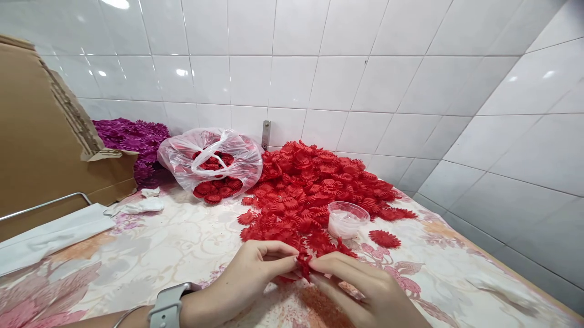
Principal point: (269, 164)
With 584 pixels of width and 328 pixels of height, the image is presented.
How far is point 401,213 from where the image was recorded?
0.351 metres

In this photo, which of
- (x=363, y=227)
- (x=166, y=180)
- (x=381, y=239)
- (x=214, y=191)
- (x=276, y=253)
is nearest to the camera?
(x=276, y=253)

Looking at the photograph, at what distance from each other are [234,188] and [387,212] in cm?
39.6

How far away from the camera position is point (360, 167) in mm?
479

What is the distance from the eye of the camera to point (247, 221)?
298 mm

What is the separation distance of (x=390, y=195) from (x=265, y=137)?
1.594ft

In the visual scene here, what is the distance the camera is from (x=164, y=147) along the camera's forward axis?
384mm

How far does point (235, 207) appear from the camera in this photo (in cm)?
35.4

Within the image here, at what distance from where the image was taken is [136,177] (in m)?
0.393

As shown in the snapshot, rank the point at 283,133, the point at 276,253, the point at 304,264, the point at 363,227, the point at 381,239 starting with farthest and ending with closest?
the point at 283,133
the point at 363,227
the point at 381,239
the point at 276,253
the point at 304,264

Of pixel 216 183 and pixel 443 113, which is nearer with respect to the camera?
pixel 216 183

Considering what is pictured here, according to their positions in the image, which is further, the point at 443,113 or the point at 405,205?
the point at 443,113

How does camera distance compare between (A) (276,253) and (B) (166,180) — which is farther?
(B) (166,180)

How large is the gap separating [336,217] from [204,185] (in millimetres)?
319

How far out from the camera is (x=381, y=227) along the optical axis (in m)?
0.314

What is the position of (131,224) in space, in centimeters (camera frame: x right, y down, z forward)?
(-27.8, 16.0, 29.1)

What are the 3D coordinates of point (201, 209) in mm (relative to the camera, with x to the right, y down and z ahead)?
(-160, 141, 341)

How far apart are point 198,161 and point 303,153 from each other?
27.9 cm

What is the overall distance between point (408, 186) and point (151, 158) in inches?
39.78

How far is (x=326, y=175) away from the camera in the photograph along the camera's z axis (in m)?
0.416

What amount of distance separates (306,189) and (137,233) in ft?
1.218

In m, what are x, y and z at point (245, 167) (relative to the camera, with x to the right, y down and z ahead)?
(-0.066, 0.010, 0.398)

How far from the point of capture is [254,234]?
0.251 m
